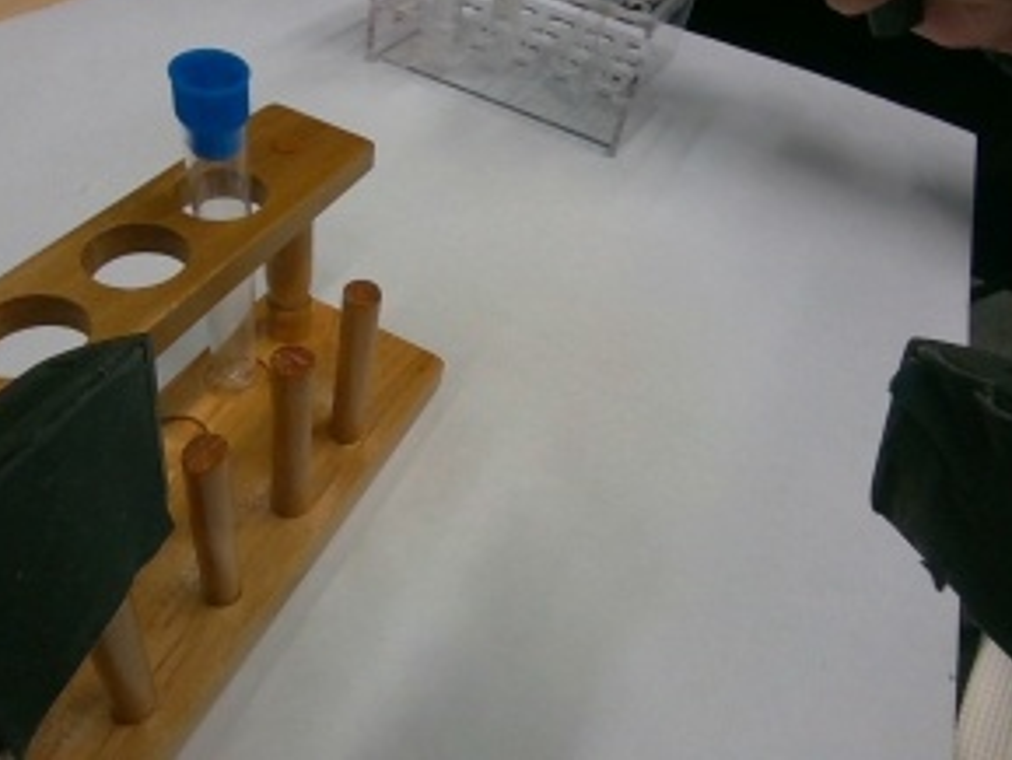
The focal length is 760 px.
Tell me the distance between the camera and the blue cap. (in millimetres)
157
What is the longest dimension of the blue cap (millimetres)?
22
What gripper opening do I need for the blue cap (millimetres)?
14
